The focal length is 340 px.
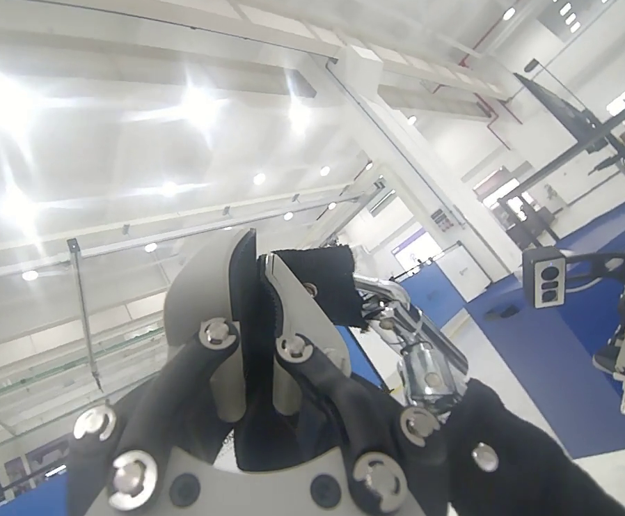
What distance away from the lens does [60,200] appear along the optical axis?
11.820ft

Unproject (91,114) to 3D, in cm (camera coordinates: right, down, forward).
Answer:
(-237.5, -156.5, 323.4)

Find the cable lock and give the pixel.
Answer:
(426,372)

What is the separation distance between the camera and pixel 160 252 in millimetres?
5041

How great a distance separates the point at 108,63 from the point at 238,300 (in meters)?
4.12

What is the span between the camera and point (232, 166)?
510.6 cm

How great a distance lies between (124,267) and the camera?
4700 millimetres

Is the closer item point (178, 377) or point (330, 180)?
point (178, 377)

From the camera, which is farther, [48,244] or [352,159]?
[352,159]

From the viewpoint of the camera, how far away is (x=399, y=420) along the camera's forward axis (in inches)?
3.00

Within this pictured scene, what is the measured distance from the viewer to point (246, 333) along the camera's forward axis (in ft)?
0.38

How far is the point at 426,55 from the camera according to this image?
641.5 cm

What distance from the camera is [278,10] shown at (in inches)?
155.00

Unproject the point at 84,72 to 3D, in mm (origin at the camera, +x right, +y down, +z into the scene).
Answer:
(-2261, -1875, 2951)

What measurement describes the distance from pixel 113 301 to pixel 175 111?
10.257ft

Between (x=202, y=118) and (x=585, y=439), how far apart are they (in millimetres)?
4520

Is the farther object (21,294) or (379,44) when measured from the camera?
(379,44)

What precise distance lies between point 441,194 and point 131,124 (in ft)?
14.16
